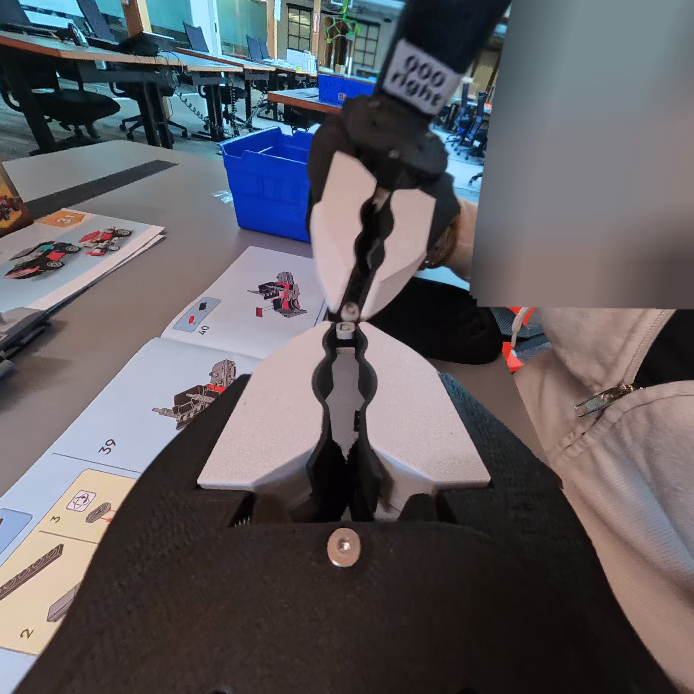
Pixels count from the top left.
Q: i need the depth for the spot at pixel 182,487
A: 6.2 centimetres
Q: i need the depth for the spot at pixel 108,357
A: 22.4 centimetres
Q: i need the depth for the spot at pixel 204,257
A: 35.2 centimetres
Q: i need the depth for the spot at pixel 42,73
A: 191.3 centimetres
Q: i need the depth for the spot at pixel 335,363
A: 25.8 centimetres
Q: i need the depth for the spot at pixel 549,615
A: 4.2 centimetres
